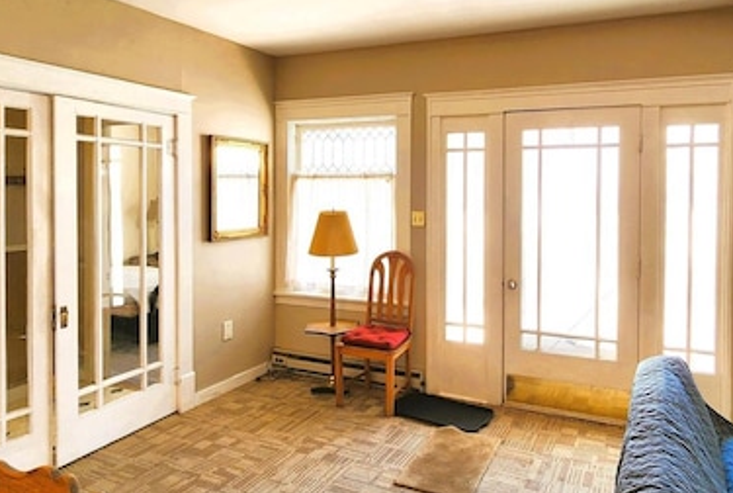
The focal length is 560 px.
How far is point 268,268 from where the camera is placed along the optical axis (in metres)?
4.85

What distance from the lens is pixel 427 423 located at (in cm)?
368

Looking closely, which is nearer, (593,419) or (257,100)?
(593,419)

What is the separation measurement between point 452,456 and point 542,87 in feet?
8.03

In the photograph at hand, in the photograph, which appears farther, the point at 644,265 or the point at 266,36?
the point at 266,36

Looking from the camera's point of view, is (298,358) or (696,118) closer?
(696,118)

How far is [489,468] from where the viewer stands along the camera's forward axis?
3036 millimetres

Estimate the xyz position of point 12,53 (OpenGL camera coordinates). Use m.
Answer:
(-1.74, 0.96, -3.12)

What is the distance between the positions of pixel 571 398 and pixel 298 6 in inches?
129

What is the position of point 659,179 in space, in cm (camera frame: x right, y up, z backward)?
(187, 43, -333)

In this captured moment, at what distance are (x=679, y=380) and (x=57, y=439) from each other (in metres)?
3.21

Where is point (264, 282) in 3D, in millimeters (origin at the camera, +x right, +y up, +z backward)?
(-813, -306, -4813)

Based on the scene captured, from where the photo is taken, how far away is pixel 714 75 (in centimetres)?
311

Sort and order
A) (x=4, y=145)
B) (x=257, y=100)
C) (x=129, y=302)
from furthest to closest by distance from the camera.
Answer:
(x=257, y=100)
(x=129, y=302)
(x=4, y=145)

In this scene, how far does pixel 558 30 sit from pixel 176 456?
356cm

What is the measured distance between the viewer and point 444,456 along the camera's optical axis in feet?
10.4

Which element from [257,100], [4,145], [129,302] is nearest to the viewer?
[4,145]

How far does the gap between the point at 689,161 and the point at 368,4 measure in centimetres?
220

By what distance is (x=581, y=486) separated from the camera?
2795 millimetres

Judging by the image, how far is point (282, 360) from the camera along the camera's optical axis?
193 inches

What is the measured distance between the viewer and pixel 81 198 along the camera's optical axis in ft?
11.4

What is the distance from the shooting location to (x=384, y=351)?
152 inches

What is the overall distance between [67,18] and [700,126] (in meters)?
3.71
